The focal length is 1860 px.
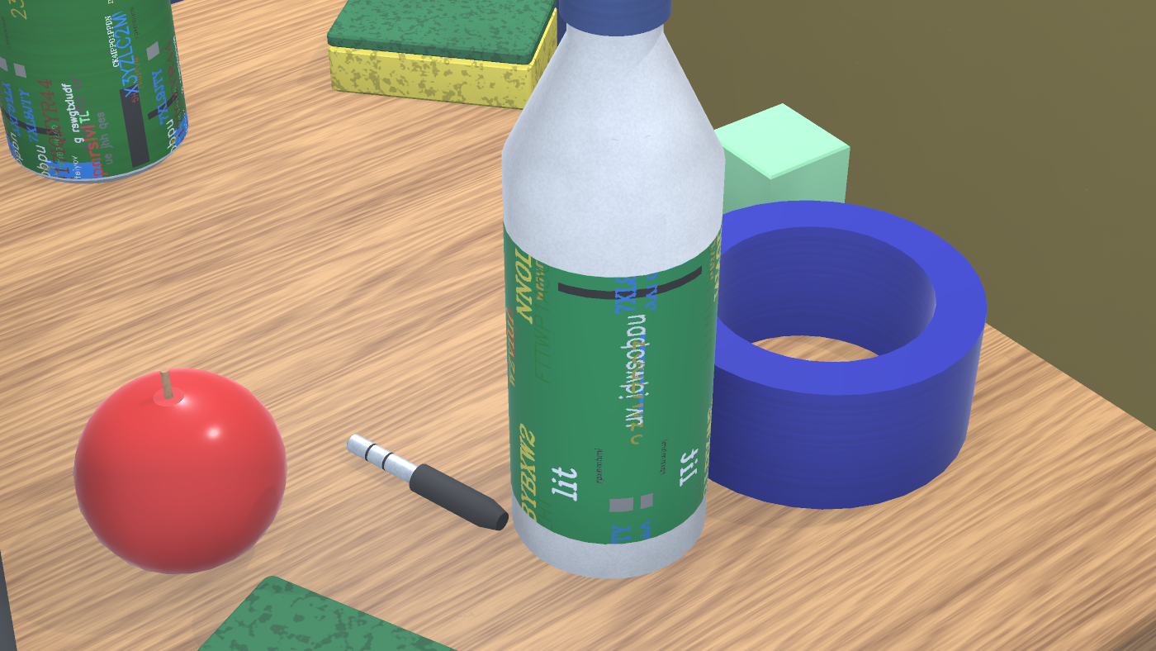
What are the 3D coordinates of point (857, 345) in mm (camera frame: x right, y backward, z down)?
(101, -675, 7)

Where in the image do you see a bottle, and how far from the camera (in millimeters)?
(611, 296), 515 millimeters

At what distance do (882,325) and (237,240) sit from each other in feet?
0.827

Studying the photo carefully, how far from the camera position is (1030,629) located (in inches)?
22.20

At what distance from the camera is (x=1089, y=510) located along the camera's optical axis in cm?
60.6

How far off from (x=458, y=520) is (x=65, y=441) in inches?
5.55

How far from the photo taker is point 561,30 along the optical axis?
2.816 m

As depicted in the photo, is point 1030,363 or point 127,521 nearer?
point 127,521

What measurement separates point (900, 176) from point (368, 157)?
0.336 metres

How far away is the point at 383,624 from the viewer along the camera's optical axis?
0.532 m

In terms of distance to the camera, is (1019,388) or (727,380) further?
(1019,388)

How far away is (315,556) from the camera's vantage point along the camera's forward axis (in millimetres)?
589

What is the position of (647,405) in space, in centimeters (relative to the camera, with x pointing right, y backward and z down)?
(2.0, -54.1, 2.3)

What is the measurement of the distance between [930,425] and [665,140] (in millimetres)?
157

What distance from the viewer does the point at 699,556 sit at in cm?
58.9

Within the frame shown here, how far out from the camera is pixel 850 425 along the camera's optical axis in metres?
0.585

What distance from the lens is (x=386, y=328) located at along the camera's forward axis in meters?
0.683

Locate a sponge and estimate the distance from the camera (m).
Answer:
[443, 49], 0.794 m

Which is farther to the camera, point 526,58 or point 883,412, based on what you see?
point 526,58
